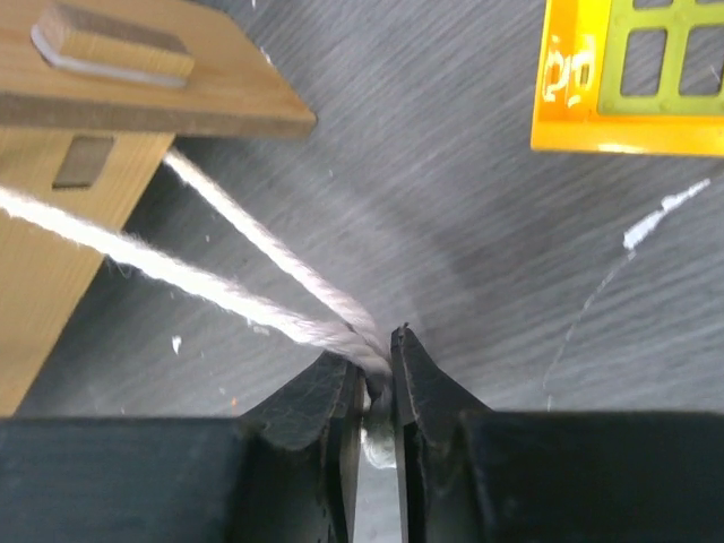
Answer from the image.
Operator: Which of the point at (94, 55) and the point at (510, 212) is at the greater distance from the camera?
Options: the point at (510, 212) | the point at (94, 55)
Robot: the point at (510, 212)
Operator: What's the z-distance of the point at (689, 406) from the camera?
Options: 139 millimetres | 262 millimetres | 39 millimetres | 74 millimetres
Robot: 139 millimetres
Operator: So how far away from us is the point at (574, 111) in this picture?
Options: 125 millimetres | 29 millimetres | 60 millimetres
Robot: 125 millimetres
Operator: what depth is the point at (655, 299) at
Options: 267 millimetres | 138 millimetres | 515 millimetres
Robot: 138 millimetres
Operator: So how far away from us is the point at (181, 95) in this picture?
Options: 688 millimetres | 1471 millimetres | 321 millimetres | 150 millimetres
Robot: 150 millimetres
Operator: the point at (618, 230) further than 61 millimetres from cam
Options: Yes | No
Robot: Yes
